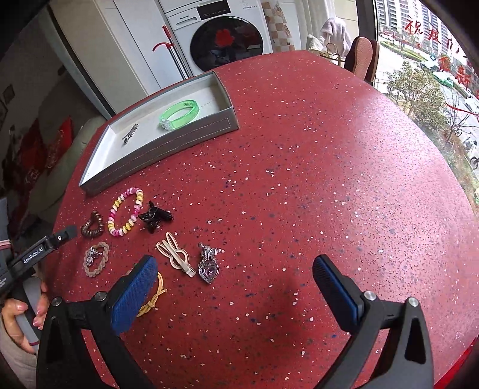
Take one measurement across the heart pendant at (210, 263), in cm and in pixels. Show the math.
Real size: about 1.6 cm
Edges: (199, 263), (218, 264)
Size in pixels = sqrt((218 - 199)^2 + (264 - 263)^2) = 19 px
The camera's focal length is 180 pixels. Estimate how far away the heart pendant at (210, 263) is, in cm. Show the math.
Distance from the camera = focal length * real size / size in pixels = 180 * 1.6 / 19 = 15.2 cm
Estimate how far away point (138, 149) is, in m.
0.221
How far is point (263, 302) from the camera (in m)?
0.128
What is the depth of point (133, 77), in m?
0.746
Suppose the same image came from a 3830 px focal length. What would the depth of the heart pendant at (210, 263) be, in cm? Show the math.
Distance from the camera = focal length * real size / size in pixels = 3830 * 1.6 / 19 = 322.5 cm
